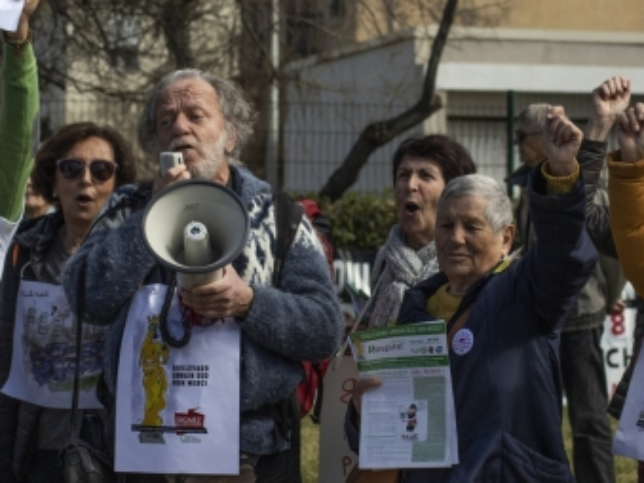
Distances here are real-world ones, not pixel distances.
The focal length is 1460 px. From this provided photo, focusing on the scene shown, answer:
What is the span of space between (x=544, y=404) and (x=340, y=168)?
10.5 metres

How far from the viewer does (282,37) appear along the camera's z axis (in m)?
16.4

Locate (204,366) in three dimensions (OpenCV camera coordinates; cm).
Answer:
(-31, 33, 386)

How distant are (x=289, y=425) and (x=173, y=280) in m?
0.52

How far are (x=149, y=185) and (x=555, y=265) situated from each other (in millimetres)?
1185

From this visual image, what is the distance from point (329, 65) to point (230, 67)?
796 centimetres

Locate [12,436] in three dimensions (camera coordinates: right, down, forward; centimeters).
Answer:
(-97, 61, 459)

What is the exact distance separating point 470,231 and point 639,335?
1.07 m

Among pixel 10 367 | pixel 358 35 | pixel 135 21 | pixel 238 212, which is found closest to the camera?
pixel 238 212

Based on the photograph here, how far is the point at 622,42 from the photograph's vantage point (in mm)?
25566

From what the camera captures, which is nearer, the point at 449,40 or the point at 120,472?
the point at 120,472

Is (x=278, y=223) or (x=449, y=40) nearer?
(x=278, y=223)

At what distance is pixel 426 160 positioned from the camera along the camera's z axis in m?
5.43

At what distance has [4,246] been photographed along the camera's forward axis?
436 cm

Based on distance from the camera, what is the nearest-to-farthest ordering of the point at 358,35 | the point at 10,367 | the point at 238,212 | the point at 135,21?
1. the point at 238,212
2. the point at 10,367
3. the point at 135,21
4. the point at 358,35

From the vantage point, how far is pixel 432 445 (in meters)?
4.02

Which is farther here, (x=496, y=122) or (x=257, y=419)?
(x=496, y=122)

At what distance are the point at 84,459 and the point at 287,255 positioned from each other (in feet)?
2.66

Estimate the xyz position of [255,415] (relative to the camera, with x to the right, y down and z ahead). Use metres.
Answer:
(-0.18, 0.47, 3.95)

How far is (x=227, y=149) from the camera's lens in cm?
419

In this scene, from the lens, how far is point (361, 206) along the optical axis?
13.3m

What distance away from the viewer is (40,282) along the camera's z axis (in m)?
4.69

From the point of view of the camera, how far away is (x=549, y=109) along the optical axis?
386cm
